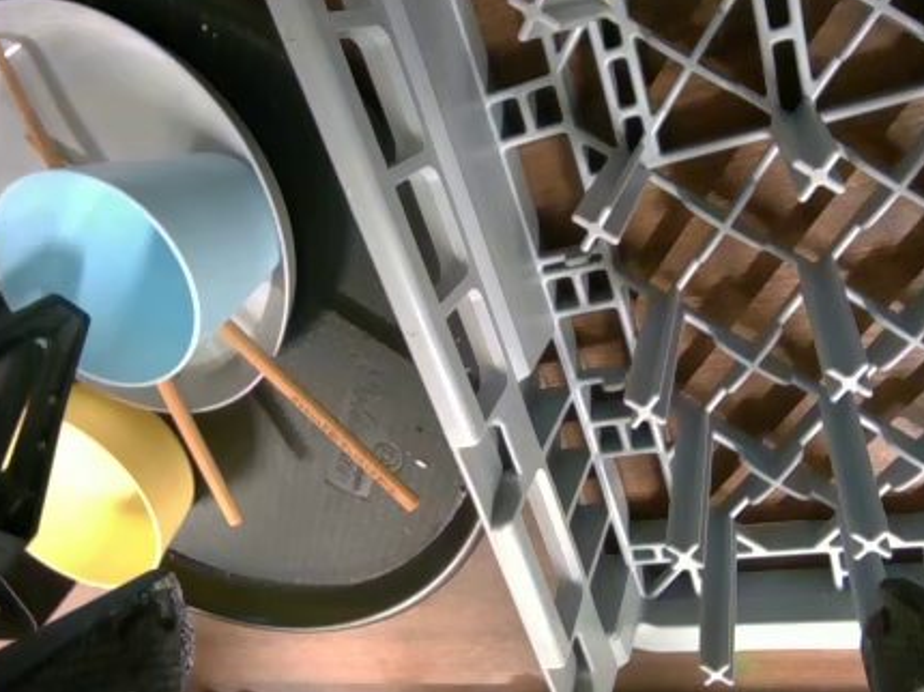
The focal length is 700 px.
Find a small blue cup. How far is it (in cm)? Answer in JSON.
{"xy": [71, 220], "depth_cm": 23.3}
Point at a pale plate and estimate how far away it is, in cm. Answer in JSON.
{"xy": [127, 108], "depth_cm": 29.5}
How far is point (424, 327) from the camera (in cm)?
19.2
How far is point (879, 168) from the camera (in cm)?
21.4
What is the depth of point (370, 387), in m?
0.33
